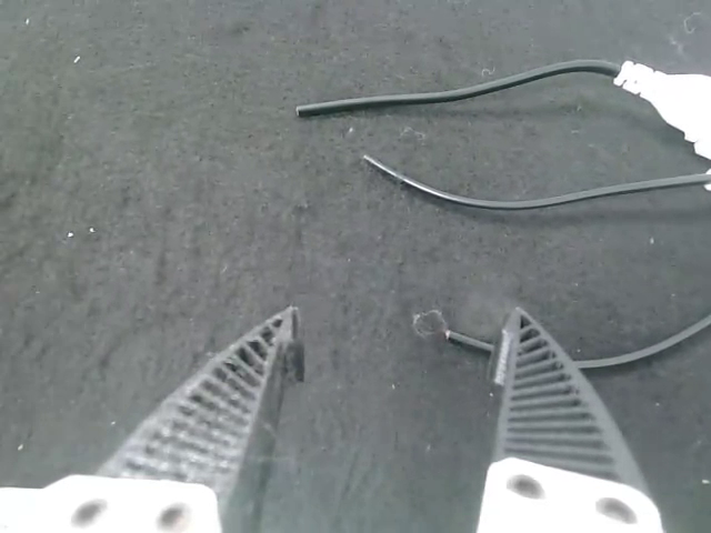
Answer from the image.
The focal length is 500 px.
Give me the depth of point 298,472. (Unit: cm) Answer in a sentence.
Point 298,472 lies at roughly 16.4cm from the camera.
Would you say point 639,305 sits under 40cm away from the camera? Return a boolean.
True
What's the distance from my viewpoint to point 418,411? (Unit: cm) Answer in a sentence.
The distance between the lens and point 418,411 is 16.8cm.
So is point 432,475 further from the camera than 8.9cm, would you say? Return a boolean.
True
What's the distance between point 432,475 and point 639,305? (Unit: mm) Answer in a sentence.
A string stretched from point 432,475 to point 639,305 would measure 92mm.
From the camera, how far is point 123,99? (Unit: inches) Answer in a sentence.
Point 123,99 has a depth from the camera of 8.7in.
